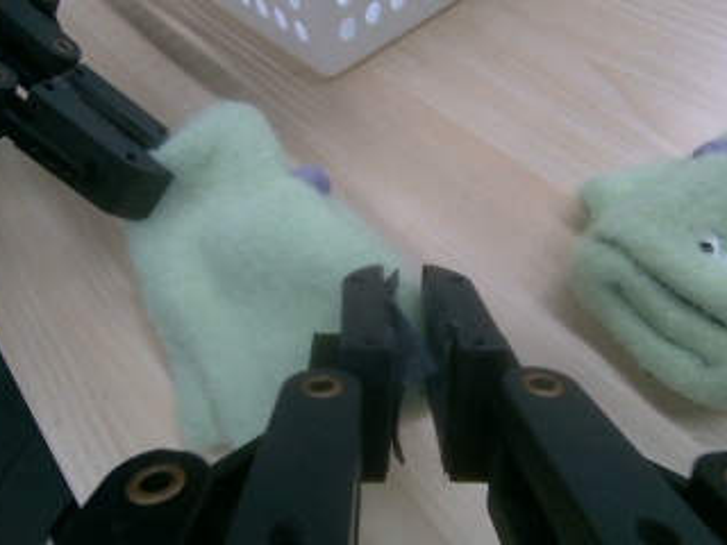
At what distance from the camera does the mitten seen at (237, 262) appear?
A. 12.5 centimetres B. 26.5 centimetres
A
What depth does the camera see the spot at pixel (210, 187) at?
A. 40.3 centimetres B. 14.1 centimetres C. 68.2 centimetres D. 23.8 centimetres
B
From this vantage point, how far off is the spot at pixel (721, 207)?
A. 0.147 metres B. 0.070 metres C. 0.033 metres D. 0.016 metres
A
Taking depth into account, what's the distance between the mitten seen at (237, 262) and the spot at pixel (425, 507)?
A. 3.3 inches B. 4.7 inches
A
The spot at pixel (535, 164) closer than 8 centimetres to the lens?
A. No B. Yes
A
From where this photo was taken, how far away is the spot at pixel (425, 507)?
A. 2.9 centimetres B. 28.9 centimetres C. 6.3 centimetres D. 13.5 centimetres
D
